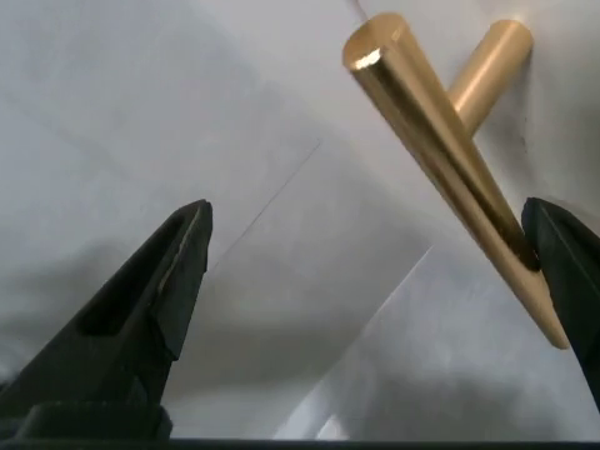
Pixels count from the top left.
[request] is the spot at <50, 224> behind the spot at <288, 186> depth-wise
(yes/no)
[reply] no
[request] How far is the spot at <321, 175> from where the picture was taken in cm?
[reply] 61.9
[request] Tell me which of the spot at <275, 281> and the spot at <43, 320> sits nearer to the lens.
[reply] spot at <43, 320>
[request] What is the true 3D distance from the spot at <39, 234> to the spot at <50, 224> in cm?
[reply] 1.8
